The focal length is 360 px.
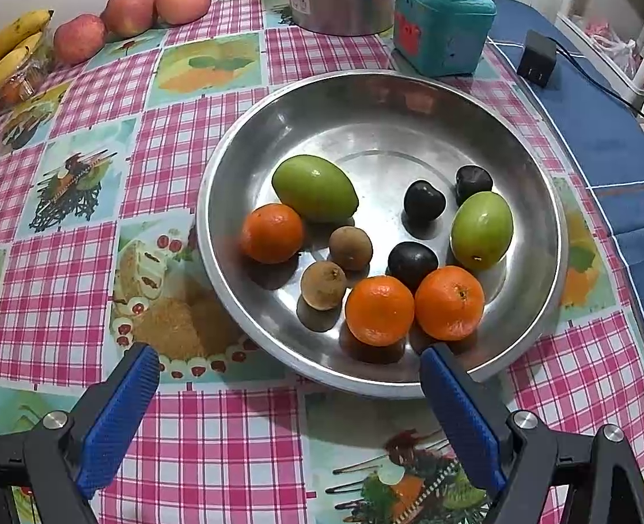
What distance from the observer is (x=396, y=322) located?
6.86 inches

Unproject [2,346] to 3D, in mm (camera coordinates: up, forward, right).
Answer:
(-71, 187, -249)

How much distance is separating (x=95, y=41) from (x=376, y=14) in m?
0.369

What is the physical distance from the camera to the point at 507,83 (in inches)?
11.92

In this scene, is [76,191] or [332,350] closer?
[332,350]

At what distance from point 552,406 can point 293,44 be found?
1.292ft

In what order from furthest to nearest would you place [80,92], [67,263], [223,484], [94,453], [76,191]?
[80,92]
[76,191]
[67,263]
[223,484]
[94,453]

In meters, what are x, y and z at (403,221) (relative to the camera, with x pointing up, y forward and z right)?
(0.027, 0.231, 0.055)

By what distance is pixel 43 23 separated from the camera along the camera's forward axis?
29.3 centimetres

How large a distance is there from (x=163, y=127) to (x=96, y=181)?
0.078 metres

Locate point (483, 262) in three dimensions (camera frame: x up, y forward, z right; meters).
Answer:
(-0.001, 0.191, 0.094)

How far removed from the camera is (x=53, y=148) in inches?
10.80

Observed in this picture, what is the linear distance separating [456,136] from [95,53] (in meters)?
0.478

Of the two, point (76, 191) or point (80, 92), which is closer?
point (76, 191)

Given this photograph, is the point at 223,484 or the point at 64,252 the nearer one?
the point at 223,484

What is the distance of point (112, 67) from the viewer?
328 mm

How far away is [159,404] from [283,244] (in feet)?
0.395

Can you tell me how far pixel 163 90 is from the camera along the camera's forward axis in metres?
0.297

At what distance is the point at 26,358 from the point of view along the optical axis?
0.185 m

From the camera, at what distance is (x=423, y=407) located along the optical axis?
17.6 cm

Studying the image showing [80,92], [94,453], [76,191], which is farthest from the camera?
[80,92]

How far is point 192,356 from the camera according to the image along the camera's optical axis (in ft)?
0.634
